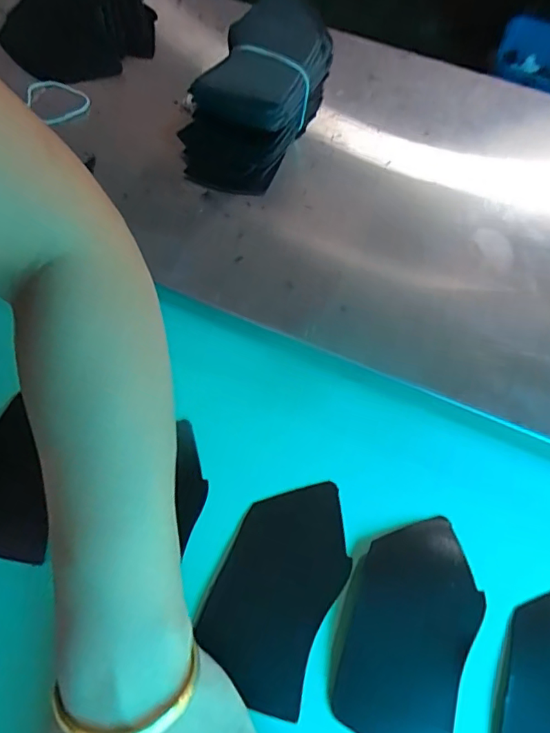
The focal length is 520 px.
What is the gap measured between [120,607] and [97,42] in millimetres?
501

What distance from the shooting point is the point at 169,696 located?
0.769 ft

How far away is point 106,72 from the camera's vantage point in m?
0.49

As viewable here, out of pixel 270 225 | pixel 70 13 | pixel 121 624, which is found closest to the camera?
pixel 121 624

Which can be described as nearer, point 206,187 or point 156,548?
point 156,548

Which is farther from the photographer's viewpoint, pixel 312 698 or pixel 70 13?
pixel 70 13

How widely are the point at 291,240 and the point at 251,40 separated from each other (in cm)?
16.5

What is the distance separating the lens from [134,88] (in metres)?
0.48

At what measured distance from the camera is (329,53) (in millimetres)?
427

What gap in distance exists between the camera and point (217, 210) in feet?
1.38

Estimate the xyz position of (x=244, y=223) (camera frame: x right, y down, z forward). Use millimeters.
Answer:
(-24, -115, 416)

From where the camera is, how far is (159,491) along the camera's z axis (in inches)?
9.99

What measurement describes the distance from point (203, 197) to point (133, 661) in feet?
1.10

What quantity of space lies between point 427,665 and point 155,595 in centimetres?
19.1

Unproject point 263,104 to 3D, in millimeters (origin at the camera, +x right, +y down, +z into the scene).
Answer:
(-8, -193, 378)

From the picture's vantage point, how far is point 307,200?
1.408 feet

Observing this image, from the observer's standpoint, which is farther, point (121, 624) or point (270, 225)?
point (270, 225)

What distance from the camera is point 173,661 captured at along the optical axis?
0.791 feet

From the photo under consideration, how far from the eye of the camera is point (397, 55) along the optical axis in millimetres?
518

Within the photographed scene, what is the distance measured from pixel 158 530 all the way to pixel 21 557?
14.0 centimetres

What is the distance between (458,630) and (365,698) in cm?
7.2

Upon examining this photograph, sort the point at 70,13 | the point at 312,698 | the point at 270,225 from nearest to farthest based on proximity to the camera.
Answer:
1. the point at 312,698
2. the point at 270,225
3. the point at 70,13

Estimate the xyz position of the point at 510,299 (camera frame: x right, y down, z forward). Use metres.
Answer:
(0.178, -0.052, 0.389)
